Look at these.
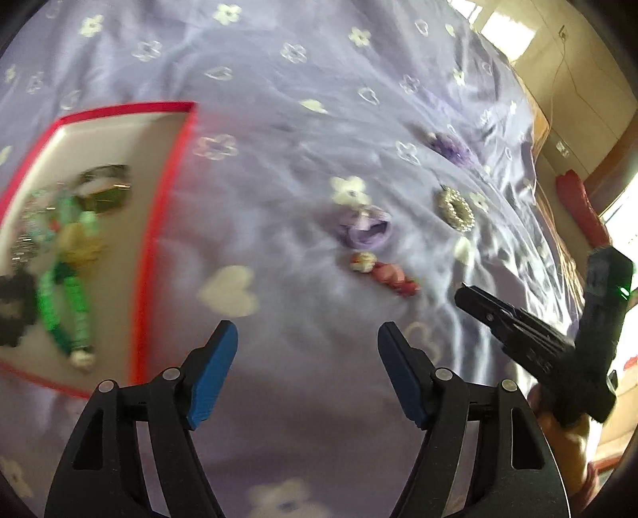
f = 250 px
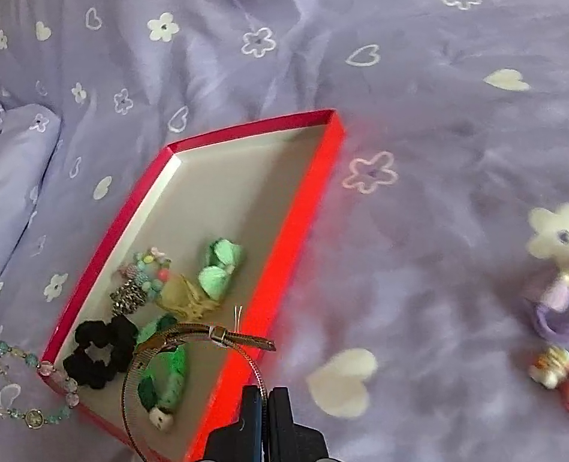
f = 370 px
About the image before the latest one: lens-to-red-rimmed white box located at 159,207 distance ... 152 millimeters
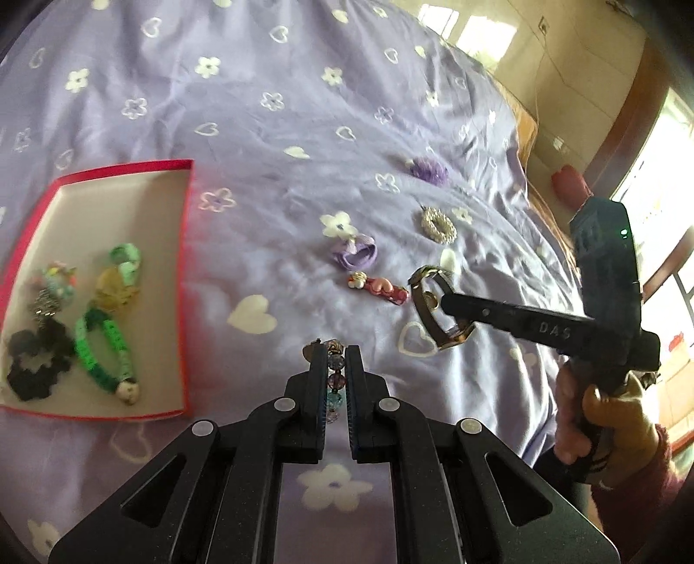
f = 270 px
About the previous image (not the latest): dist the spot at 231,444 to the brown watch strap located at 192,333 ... 49 millimeters
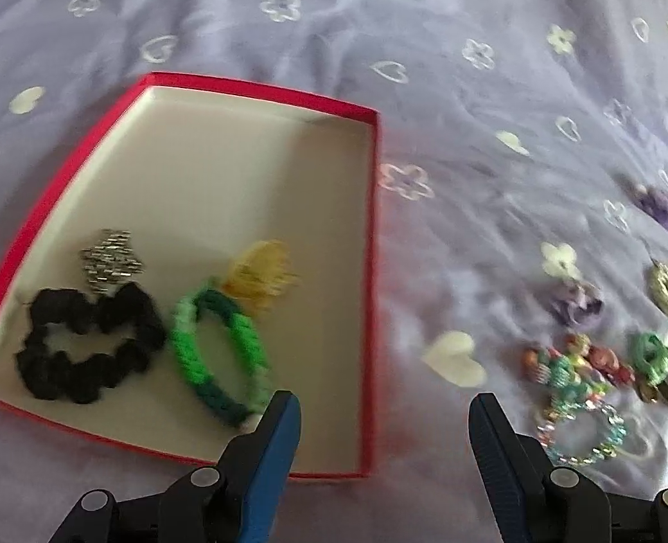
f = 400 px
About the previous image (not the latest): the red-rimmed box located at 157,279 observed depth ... 198 millimeters
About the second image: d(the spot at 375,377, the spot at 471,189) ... 131 millimeters
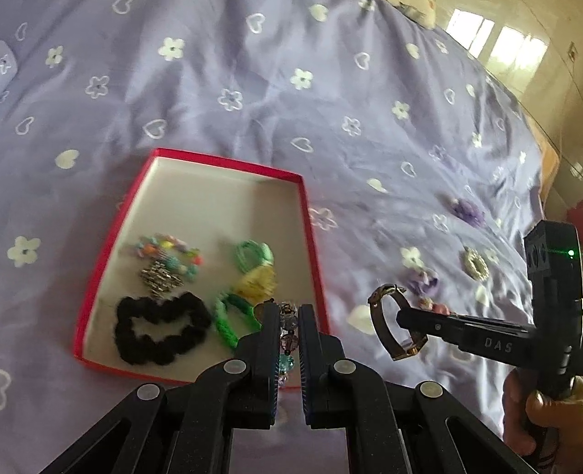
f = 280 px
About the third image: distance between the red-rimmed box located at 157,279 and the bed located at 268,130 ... 295 millimeters
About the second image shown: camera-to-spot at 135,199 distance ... 373 millimeters
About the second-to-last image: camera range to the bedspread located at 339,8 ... 384 millimeters
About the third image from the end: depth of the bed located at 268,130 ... 364 millimeters
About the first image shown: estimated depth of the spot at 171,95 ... 230 millimeters
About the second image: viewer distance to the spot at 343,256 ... 228 millimeters
